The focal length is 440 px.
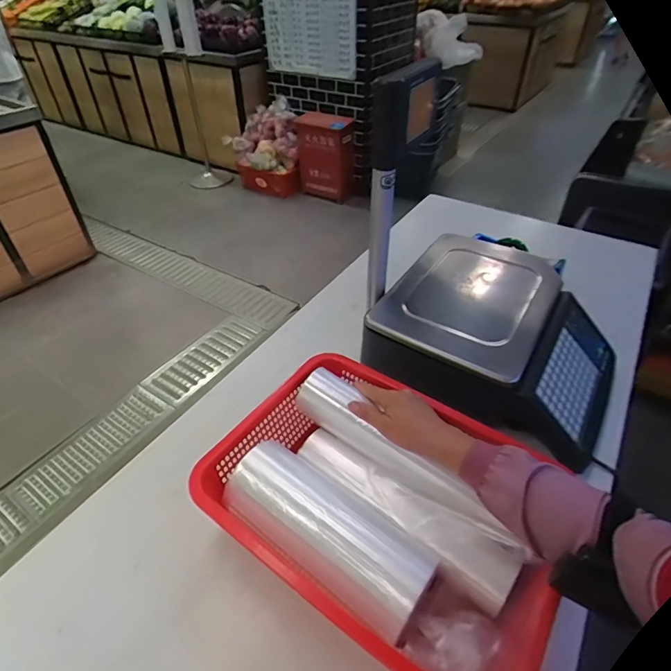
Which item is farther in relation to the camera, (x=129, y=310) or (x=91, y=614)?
(x=129, y=310)

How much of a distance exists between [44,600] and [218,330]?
177.1 centimetres

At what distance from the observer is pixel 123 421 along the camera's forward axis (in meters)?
1.877

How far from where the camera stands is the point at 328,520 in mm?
525

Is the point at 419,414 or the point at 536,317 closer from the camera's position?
the point at 419,414

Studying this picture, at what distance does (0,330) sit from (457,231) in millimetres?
2245

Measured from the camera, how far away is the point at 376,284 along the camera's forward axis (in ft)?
2.596

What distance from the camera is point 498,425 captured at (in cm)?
71.9

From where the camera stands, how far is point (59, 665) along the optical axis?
505 mm

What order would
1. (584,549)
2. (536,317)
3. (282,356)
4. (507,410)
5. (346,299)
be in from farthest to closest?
(346,299), (282,356), (536,317), (507,410), (584,549)

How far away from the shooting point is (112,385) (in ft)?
7.675

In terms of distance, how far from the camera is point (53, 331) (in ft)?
7.442

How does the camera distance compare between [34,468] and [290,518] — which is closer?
[290,518]

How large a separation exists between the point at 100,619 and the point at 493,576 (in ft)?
1.573

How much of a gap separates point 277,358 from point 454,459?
1.381 feet

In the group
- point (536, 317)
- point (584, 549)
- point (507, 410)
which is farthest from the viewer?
point (536, 317)

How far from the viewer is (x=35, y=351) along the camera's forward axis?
7.166ft

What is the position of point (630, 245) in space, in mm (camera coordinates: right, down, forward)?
(775, -238, 1150)

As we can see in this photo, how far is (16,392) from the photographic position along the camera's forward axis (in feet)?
7.014

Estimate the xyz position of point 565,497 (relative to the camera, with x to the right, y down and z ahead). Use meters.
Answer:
(0.244, 0.172, 0.465)

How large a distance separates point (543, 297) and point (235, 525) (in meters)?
0.621

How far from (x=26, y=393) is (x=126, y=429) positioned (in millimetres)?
723

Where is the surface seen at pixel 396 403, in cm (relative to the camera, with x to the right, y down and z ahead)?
(8.1, 9.1, 58.3)
